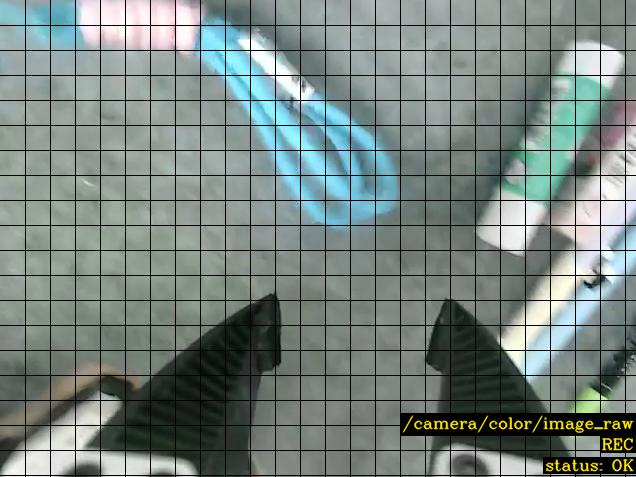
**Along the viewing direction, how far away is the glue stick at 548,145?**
17.9 centimeters.

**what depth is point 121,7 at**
16.5 centimeters.

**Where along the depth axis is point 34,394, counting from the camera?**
21.0 centimeters.

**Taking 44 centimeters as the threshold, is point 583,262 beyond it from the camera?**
No.

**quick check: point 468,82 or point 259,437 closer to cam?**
Point 468,82.

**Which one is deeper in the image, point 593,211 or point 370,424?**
Point 370,424.

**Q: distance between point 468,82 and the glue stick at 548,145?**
4.0 centimeters.

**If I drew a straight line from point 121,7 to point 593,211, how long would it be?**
19.4 centimeters.

